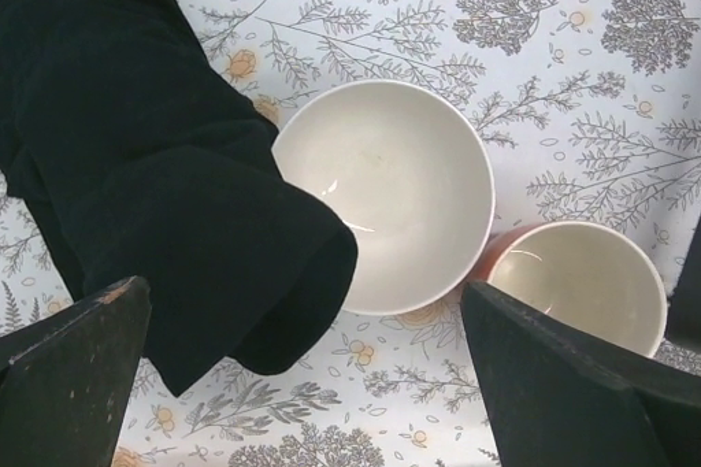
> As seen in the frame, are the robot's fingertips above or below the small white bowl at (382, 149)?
Below
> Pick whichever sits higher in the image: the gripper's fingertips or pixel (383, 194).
Pixel (383, 194)
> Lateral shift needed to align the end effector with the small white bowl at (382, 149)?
42 millimeters right
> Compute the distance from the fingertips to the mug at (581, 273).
~230 millimeters
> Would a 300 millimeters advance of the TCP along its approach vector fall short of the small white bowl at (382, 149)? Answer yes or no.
No
